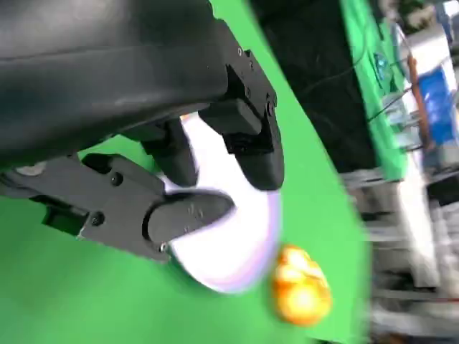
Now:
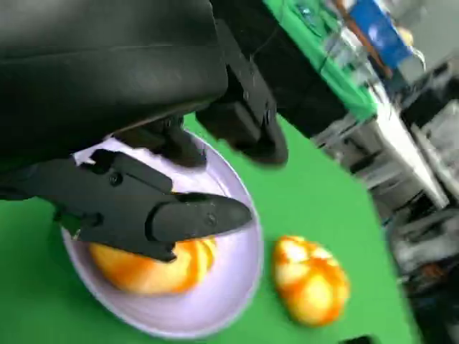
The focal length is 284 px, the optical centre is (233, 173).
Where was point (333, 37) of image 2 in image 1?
[395, 96]
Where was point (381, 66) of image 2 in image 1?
[428, 137]
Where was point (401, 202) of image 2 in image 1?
[392, 267]
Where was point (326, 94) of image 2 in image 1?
[367, 143]
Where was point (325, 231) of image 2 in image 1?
[323, 257]
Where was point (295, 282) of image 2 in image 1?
[291, 283]
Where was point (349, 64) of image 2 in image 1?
[399, 124]
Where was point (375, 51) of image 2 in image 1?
[427, 122]
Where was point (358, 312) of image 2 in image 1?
[324, 332]
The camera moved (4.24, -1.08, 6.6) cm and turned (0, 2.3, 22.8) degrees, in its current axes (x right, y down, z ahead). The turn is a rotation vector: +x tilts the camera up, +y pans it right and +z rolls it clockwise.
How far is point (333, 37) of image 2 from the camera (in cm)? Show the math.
Same point in image 1: (395, 96)
Lens distortion: small
With the camera's turn undone = (395, 96) rotated by (0, -2.3, -22.8) degrees = (339, 44)
Disparity in y = 44 - 37 = 7 px, too small to triangulate
Depth by eye ~ 80.6 cm
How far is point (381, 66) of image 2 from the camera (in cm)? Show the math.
Same point in image 1: (428, 137)
Lens distortion: small
With the camera's turn undone = (428, 137) rotated by (0, -2.3, -22.8) degrees = (384, 69)
Disparity in x = 384 - 381 = 3 px, too small to triangulate
Depth by eye ~ 92.2 cm
